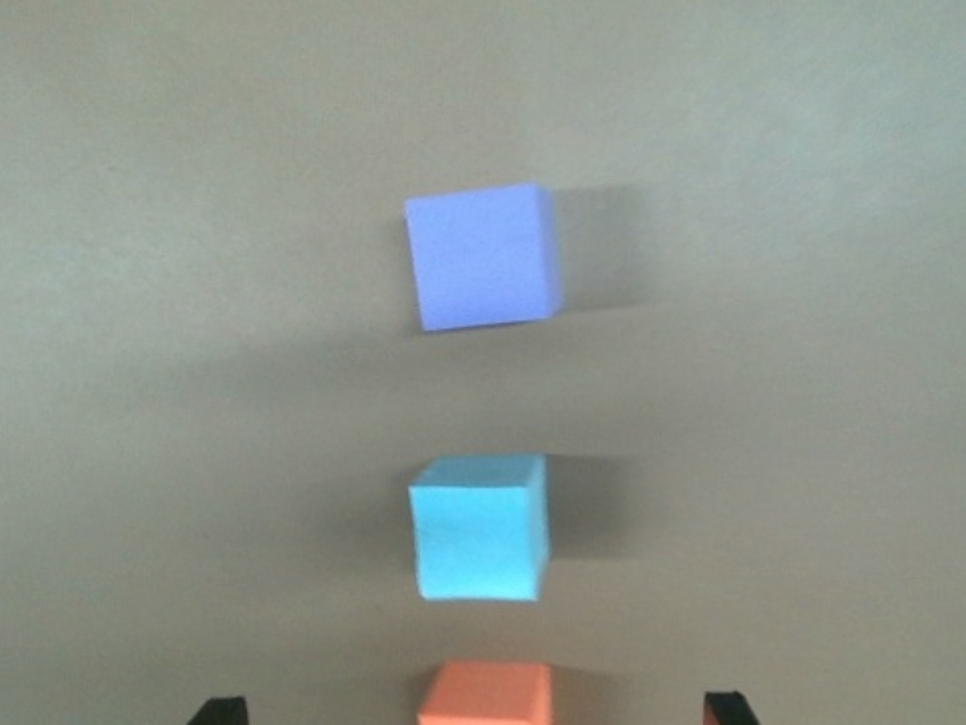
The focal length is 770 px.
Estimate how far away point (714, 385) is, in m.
0.402
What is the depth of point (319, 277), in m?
0.421
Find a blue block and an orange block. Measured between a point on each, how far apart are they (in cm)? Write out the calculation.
Blue block: pixel (486, 249), depth ≈ 34.3 cm
Orange block: pixel (486, 724), depth ≈ 41.0 cm
Offset across the image ≈ 23.7 cm
Depth offset = 41.0 - 34.3 = 6.7 cm
Total distance = √(offset across the image² + depth offset²) = √(23.7² + 6.7²) = 24.6 cm
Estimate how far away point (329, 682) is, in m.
0.486
